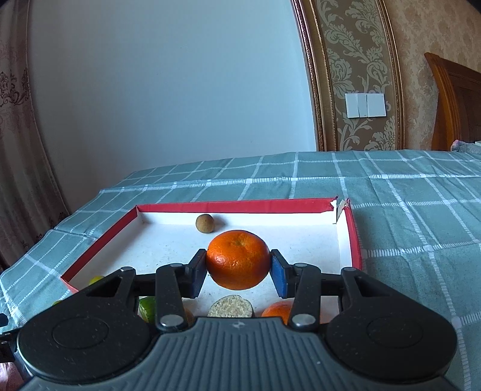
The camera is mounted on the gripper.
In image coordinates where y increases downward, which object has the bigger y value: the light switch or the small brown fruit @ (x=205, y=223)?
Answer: The small brown fruit.
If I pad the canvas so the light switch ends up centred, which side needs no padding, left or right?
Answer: Left.
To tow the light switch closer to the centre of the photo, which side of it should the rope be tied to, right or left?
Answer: Left.
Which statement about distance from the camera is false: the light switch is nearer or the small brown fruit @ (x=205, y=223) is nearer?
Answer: The light switch is nearer.
